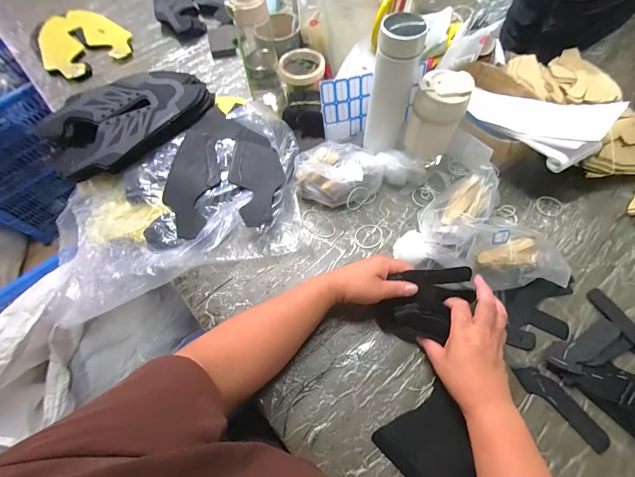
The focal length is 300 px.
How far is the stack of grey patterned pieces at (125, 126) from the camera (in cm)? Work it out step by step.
Edges: (50, 162), (214, 94)
Physical size ~ 36.0 cm
Size in the image = sqrt((214 - 50)**2 + (162 - 94)**2) = 178 px
Distance = focal length * physical size / size in the image = 300 * 36.0 / 178 = 60.7 cm
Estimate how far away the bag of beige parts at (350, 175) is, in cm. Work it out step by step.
Edges: (295, 161), (425, 176)
Physical size ~ 23.9 cm
Size in the image = sqrt((425 - 295)**2 + (176 - 161)**2) = 131 px
Distance = focal length * physical size / size in the image = 300 * 23.9 / 131 = 54.7 cm
